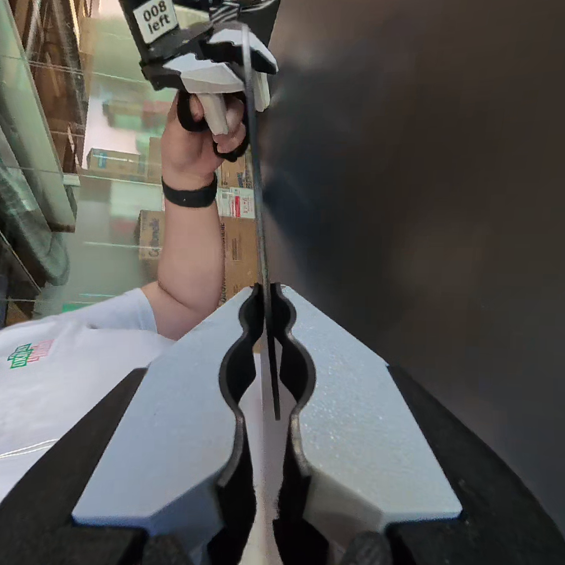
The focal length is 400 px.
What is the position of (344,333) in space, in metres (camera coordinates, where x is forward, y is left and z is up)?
(0.106, -0.017, -0.015)

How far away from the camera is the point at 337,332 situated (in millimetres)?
107

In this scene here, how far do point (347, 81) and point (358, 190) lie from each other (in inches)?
2.47

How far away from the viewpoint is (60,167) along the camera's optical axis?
454.4 cm

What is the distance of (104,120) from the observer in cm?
297.7

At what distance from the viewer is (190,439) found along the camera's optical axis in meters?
0.074

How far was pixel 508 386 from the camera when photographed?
0.102 metres

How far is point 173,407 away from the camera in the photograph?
8.1 centimetres

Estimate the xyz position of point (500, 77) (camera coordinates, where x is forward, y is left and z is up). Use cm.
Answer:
(11.7, -5.9, 5.4)

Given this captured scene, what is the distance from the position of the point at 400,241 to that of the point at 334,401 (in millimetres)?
86

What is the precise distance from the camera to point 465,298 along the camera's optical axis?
11.9 cm

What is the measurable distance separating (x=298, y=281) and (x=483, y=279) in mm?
155

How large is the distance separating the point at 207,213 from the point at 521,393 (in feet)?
1.457

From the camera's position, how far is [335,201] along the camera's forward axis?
21.4 centimetres

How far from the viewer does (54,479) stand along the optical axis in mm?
66

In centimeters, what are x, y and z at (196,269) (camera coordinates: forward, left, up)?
(53.0, 11.3, 1.2)
